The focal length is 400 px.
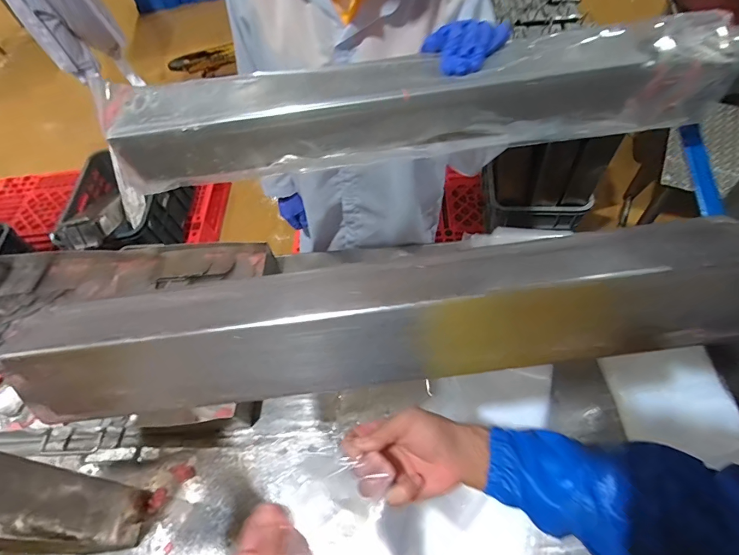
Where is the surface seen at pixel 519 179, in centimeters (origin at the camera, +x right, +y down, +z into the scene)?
(54.0, -35.2, 137.9)

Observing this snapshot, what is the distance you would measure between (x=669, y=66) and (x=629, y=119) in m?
0.072

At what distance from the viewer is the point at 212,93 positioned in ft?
1.511

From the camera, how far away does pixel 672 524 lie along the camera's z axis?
0.334 metres

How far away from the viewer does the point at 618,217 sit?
163.1 centimetres

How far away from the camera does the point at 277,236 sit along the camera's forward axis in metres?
1.939

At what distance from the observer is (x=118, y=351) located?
0.322m

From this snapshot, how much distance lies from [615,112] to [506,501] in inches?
18.56

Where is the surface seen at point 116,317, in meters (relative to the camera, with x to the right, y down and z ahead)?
(-0.211, 0.032, 0.352)

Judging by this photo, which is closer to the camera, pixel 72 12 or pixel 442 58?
pixel 442 58

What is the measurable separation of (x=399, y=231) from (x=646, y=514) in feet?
2.390

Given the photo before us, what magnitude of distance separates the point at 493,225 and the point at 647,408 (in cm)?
84.2

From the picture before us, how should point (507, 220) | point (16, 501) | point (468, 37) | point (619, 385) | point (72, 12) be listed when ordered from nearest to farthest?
1. point (468, 37)
2. point (16, 501)
3. point (619, 385)
4. point (507, 220)
5. point (72, 12)

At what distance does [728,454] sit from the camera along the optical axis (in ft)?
2.102

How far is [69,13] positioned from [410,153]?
8.135 feet

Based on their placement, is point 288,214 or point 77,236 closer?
point 288,214

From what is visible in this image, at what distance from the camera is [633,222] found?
70.47 inches

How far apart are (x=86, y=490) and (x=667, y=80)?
97.1 cm

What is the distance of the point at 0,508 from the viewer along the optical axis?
53.6cm

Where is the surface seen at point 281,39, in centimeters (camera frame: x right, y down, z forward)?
(-14.3, -39.3, 65.3)

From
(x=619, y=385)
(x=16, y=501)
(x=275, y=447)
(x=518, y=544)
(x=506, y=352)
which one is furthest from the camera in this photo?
(x=275, y=447)

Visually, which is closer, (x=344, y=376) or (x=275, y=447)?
(x=344, y=376)

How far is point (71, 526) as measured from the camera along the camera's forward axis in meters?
0.631
